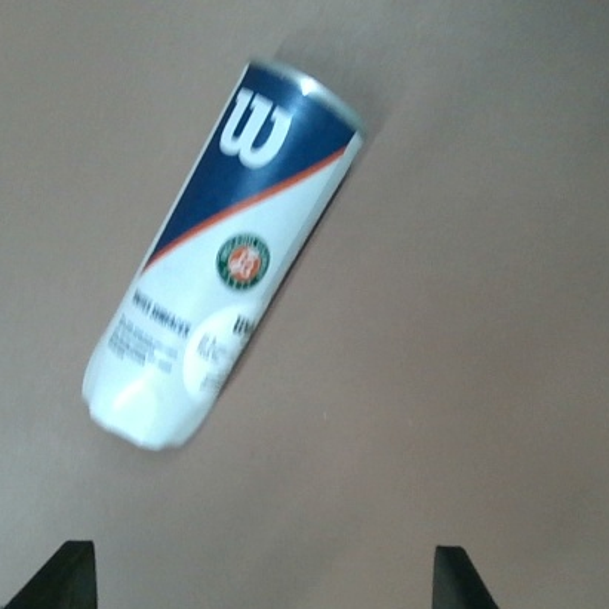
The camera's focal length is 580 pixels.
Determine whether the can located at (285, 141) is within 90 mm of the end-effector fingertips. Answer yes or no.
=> no
